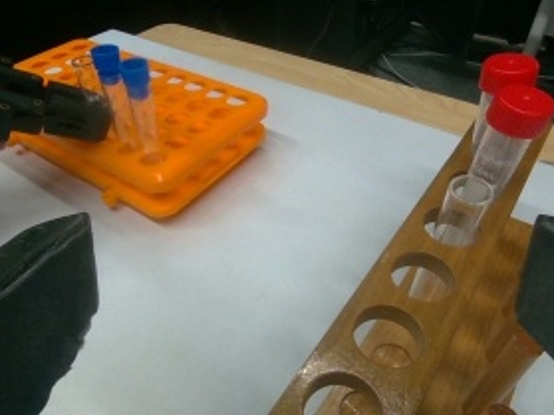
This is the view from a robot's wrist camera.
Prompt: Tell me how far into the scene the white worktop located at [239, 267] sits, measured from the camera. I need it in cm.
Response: 27.4

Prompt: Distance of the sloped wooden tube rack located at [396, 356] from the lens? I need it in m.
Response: 0.213

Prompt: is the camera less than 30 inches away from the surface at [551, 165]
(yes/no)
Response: Yes.

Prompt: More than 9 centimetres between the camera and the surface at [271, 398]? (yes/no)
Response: Yes.

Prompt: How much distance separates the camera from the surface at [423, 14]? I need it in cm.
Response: 183.8

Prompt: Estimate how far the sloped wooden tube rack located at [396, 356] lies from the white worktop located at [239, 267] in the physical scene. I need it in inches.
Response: 4.3

